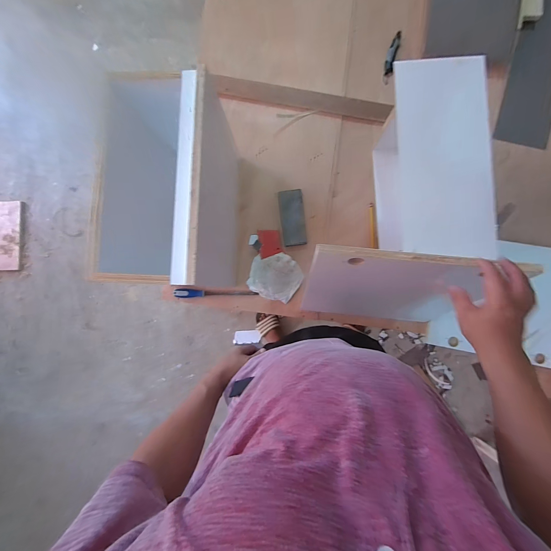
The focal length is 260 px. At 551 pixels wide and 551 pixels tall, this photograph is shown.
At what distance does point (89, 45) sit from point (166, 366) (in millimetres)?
1728

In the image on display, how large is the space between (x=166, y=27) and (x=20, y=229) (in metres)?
1.293

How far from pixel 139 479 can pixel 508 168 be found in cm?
124.1

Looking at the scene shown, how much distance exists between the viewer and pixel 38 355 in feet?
4.068

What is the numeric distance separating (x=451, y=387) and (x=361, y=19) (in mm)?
1545

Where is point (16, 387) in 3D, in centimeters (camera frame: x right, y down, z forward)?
(-121.9, 52.6, 122.9)

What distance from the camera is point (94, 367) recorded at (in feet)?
4.418

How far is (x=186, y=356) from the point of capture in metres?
1.316

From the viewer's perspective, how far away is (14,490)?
121.8 cm

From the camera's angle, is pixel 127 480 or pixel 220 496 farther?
pixel 127 480

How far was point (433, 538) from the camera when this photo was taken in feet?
0.547

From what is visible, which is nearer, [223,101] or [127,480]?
[127,480]

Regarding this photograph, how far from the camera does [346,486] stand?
0.198m

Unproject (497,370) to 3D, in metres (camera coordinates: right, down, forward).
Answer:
(0.322, 0.139, 0.380)

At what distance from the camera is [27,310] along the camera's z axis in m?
1.400

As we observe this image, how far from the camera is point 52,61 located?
55.53 inches

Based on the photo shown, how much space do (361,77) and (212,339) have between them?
1.254m

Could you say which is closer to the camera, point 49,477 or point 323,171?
point 323,171

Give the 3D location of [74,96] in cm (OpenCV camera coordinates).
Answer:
(-107.3, -95.7, 139.6)

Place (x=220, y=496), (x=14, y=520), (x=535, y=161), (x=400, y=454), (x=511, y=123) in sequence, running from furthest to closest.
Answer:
(x=14, y=520) > (x=511, y=123) > (x=535, y=161) > (x=400, y=454) > (x=220, y=496)

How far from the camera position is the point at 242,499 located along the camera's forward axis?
0.603 ft

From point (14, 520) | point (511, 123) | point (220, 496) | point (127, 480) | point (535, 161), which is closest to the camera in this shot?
point (220, 496)

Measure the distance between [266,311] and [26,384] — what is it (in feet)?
4.095
